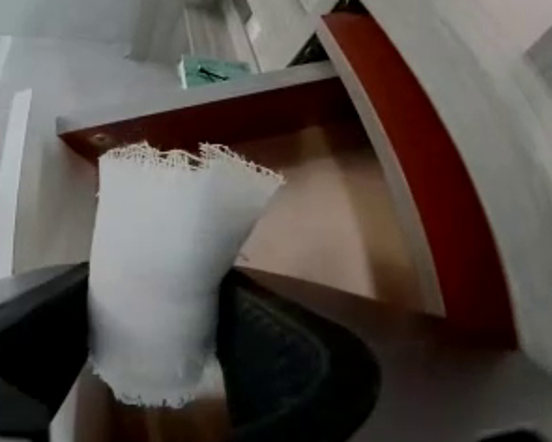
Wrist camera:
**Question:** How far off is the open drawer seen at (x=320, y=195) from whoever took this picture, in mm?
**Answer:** 183 mm

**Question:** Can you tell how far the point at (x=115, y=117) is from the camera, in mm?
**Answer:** 119 mm

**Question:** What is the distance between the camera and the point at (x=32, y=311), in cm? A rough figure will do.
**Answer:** 6 cm

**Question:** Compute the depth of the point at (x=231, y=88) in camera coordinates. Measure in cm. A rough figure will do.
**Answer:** 13 cm

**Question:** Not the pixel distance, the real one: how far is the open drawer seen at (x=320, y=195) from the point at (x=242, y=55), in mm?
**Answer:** 598 mm

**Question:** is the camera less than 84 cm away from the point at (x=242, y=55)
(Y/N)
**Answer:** Y

